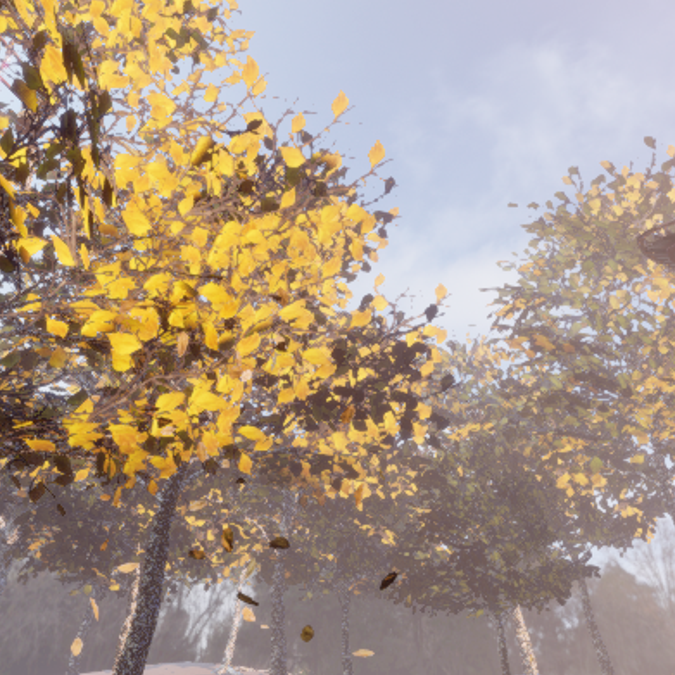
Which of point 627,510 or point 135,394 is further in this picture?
point 627,510

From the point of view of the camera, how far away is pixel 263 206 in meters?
12.2

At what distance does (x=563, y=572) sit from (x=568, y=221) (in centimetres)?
2802

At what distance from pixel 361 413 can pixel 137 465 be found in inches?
526

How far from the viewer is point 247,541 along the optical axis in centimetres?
4780

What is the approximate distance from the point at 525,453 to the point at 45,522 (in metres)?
40.8

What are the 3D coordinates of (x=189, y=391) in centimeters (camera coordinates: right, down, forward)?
(-213, 70, 834)

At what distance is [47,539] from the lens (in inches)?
1855

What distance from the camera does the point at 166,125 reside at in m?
8.13

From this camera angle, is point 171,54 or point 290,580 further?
point 290,580

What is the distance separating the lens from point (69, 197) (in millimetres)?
5833

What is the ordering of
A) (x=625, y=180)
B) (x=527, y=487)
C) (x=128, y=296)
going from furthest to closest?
(x=625, y=180) > (x=527, y=487) > (x=128, y=296)

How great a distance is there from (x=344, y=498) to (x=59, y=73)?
49416mm

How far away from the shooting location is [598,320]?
38.0 m

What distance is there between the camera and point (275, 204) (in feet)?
37.5

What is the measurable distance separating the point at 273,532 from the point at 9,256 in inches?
2005

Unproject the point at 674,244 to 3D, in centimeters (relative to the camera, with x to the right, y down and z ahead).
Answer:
(1484, -417, 2332)

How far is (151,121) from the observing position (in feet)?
45.4

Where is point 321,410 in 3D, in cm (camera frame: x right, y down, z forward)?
(-61, 294, 2494)

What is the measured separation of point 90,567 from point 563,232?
47.4 metres

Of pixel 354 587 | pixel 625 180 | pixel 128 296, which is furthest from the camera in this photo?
pixel 354 587

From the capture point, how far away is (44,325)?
12955 millimetres

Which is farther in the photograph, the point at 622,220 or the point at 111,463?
the point at 622,220
